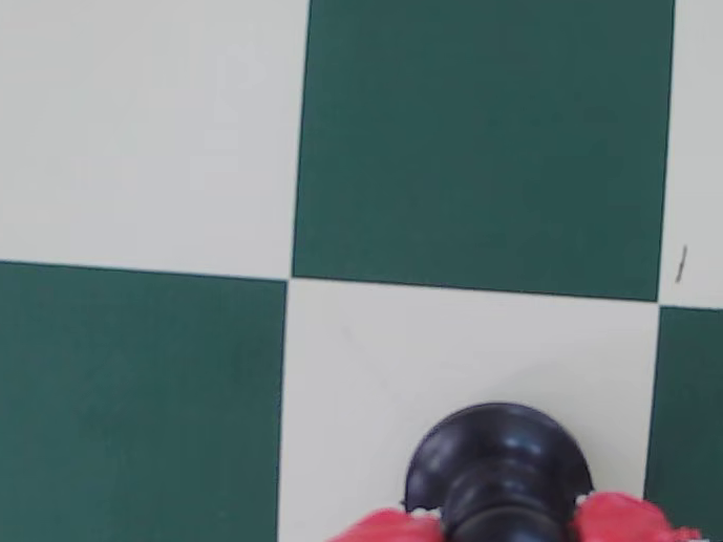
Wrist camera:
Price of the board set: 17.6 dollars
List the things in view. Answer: checkered board, black game piece, red gripper fingertips
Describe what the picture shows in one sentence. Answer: A close view from above shows a dark, round-based game piece between red gripper fingertips on a green and white checkered board.
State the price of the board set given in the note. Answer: The board set costs 17.6 dollars.
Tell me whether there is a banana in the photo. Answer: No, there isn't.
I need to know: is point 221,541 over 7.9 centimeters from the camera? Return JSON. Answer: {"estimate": true}
